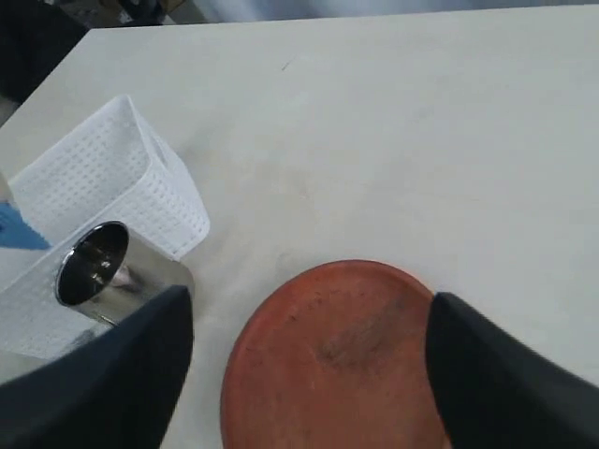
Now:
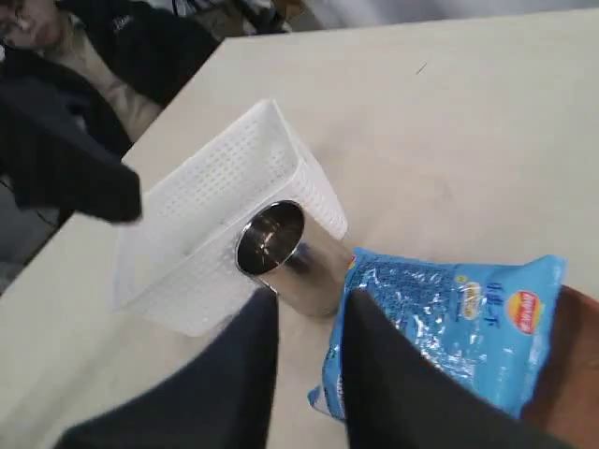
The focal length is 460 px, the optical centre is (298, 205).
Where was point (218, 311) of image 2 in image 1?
[72, 328]
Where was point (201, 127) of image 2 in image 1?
[60, 125]
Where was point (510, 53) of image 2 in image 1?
[361, 54]
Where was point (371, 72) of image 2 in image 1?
[236, 69]
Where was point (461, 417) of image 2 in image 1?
on the gripper
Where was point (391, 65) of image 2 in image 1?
[256, 62]
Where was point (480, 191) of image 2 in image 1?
[333, 187]
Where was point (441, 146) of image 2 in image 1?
[300, 144]
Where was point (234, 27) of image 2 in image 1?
[109, 17]
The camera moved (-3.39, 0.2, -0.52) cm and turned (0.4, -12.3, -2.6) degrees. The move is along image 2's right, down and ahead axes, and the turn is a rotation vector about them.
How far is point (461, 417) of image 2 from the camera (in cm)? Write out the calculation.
Same point in image 1: it moves with the camera, so can't triangulate
Depth ≈ 6.3 cm
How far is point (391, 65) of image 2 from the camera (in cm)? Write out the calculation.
Same point in image 1: (256, 62)
Lens distortion: small
Without the rotation = (256, 62) rotated by (-0.4, 12.3, 2.6) degrees = (362, 65)
Disparity in x = 362 - 391 = -29 px
Pixels from centre = 362 - 298 = 64 px
Depth = (focal length · move right - pixels from centre · move ahead) / disparity = (460 · (-3.39) - 64 · (-0.52)) / (-29) = (-1559.4 - (-33.28)) / (-29) = -1526.12 / (-29) = 52.6 cm
